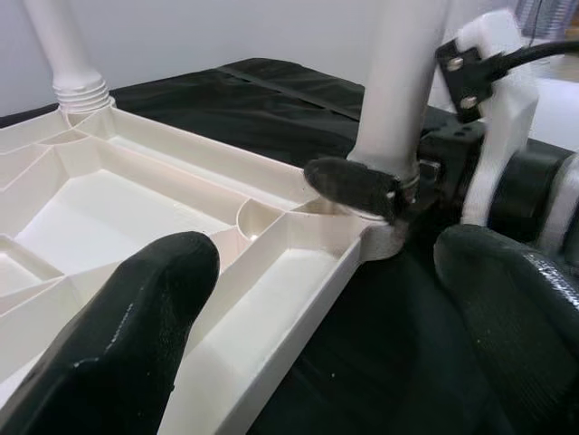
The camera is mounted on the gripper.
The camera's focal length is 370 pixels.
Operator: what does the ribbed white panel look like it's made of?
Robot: It looks like molded plastic.
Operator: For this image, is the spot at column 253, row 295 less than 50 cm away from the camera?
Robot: Yep
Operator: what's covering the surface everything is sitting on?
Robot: A black sheet or cloth-like cover.
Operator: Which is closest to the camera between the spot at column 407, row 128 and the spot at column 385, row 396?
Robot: spot at column 385, row 396
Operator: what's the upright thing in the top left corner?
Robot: It's a white table leg.
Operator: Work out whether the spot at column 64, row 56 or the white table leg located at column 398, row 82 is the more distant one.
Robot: spot at column 64, row 56
